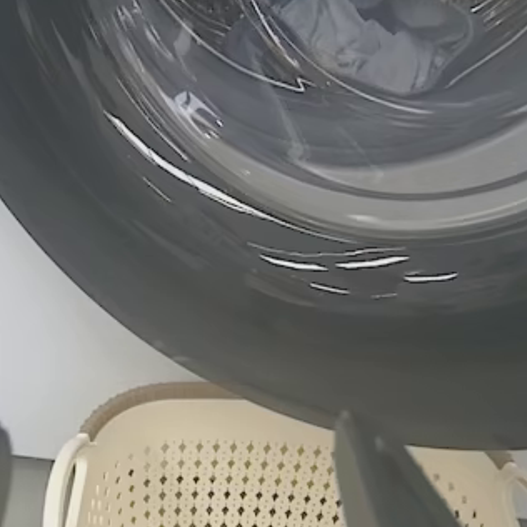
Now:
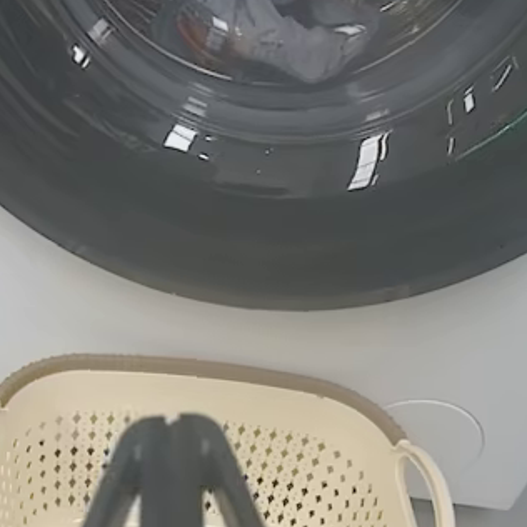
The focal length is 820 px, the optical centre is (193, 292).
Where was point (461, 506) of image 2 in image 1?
out of view
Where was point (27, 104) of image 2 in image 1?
[105, 135]
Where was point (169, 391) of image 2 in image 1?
[258, 418]
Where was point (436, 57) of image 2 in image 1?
out of view
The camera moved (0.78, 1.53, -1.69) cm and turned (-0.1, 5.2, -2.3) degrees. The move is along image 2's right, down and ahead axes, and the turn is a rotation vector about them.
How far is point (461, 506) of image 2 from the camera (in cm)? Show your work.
In image 1: out of view, so can't triangulate
Estimated depth: about 69.2 cm
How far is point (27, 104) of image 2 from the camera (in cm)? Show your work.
In image 1: (105, 135)
Lens distortion: small
Corrected for the turn = (105, 135) rotated by (0.1, -5.2, 2.3) degrees = (35, 126)
Disparity in y = 126 - 104 = 22 px
Pixels from centre = 126 - 292 = -166 px
Depth = (focal length * move down - pixels from centre * move ahead) / disparity = (820 * 1.53 - (-166) * (-1.69)) / 22 = (1254.6 - 280.54) / 22 = 974.06 / 22 = 44.3 cm
